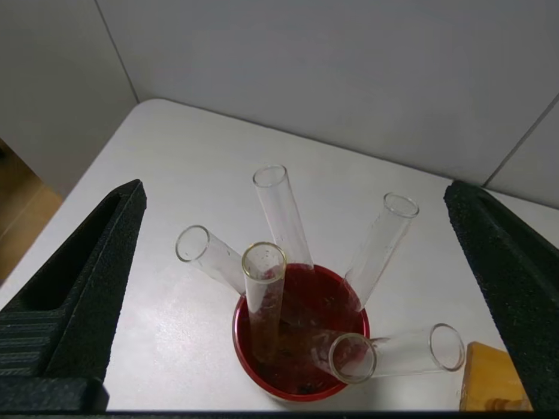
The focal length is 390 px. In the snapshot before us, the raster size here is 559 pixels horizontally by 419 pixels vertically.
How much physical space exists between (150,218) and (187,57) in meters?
0.169

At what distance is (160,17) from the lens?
35.7cm

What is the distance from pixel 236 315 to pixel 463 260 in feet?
0.746

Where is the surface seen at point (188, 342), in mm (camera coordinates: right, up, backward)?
(-76, -111, -319)

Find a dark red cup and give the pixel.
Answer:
(299, 333)

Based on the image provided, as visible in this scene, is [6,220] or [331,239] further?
[6,220]

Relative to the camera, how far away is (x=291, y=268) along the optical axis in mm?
262

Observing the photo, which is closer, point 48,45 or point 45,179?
point 48,45

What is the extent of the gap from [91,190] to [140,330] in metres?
0.161

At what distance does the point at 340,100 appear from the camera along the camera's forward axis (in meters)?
0.367

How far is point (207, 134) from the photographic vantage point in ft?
1.423

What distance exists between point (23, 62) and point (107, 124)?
133 millimetres

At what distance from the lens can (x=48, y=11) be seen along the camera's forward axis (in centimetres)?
40.4

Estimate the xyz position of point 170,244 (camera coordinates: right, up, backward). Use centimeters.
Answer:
(-10.4, -3.3, -36.3)

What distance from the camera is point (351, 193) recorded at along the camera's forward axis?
39.4cm

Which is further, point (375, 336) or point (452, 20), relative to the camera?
point (375, 336)

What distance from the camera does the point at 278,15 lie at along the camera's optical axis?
0.312m

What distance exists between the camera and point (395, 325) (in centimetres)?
32.9
